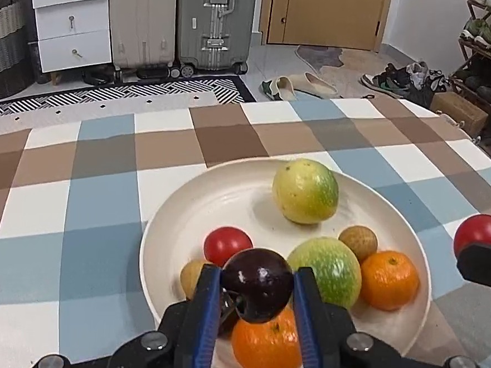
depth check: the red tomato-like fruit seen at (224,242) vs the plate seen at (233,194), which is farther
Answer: the plate
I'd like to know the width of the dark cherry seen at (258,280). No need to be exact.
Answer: 1 inch
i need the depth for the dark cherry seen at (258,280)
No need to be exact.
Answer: 5 inches
